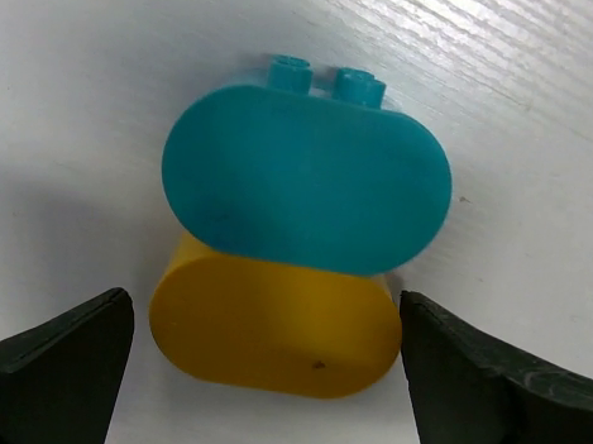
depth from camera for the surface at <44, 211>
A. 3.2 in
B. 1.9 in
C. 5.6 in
C
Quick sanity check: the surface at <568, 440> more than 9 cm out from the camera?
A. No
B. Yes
A
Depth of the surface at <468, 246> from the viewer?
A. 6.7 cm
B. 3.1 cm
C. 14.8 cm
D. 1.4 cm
C
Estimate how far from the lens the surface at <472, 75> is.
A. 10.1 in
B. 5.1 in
B
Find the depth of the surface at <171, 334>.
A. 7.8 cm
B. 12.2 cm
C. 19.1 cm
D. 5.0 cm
B
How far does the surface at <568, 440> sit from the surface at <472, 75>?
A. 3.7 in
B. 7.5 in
A
